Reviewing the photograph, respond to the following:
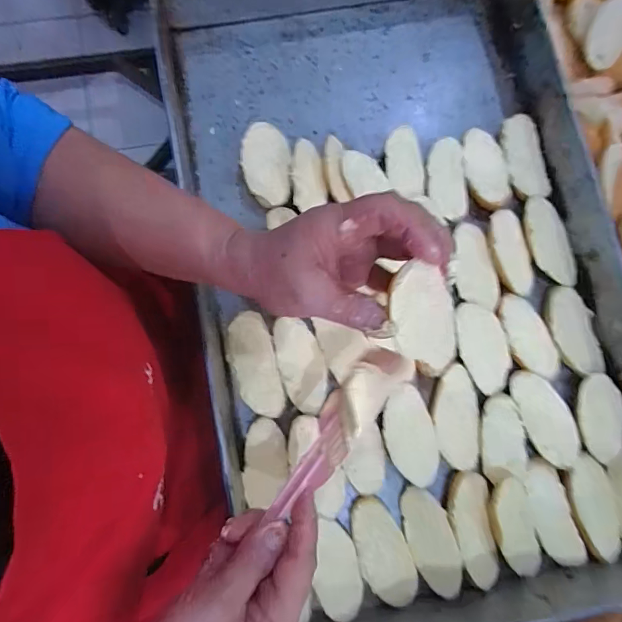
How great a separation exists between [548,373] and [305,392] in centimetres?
22.6

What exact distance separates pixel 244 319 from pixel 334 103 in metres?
0.26

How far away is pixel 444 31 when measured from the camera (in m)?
0.47

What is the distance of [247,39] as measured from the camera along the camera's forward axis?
45.6 centimetres

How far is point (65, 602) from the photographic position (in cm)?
18.9

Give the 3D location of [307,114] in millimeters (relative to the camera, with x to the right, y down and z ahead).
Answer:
(-3, -208, 451)

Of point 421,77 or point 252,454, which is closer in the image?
point 252,454

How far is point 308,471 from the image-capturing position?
25.4 centimetres

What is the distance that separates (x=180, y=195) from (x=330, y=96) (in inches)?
9.92

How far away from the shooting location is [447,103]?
464mm

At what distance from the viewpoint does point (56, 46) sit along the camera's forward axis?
131.3cm

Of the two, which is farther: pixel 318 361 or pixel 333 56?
pixel 333 56

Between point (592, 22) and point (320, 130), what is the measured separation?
29.9 cm

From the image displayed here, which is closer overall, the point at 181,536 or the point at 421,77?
the point at 181,536

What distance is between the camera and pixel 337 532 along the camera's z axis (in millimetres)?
361

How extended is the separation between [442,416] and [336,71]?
0.37m

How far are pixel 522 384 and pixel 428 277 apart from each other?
220 millimetres

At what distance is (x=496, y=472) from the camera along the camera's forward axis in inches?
14.64

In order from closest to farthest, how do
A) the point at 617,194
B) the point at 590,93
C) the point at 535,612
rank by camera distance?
the point at 535,612
the point at 617,194
the point at 590,93

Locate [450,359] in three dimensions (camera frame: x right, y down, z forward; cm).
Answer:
(12.9, 4.6, 38.8)

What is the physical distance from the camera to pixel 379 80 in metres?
0.46

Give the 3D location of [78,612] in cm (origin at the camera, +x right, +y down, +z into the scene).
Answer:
(-11.1, 14.4, 19.8)

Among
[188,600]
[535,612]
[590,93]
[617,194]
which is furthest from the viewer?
[590,93]
